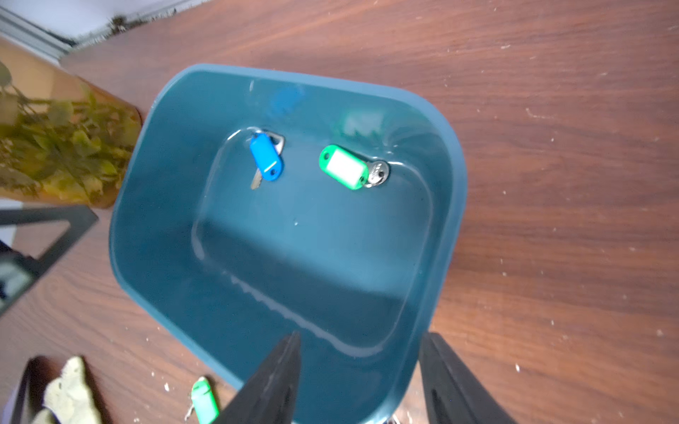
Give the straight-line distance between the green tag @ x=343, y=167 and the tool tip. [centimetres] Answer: 12.2
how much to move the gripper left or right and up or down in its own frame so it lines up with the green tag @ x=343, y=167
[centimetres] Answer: 0.5 left; 3.4 up
